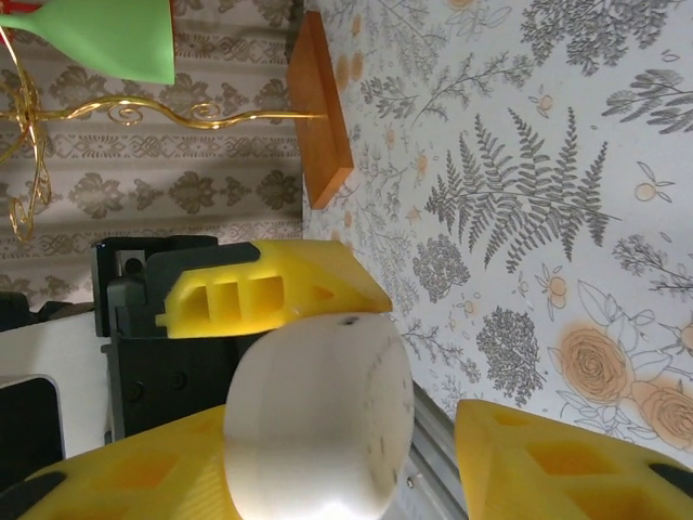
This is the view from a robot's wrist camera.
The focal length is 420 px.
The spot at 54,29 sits 0.357 meters from the camera.
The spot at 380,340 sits 0.087 meters from the camera.
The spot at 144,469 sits 0.071 meters from the camera.
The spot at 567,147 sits 0.218 meters from the camera.
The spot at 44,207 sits 0.593 meters from the camera.
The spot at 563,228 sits 0.225 meters from the camera.
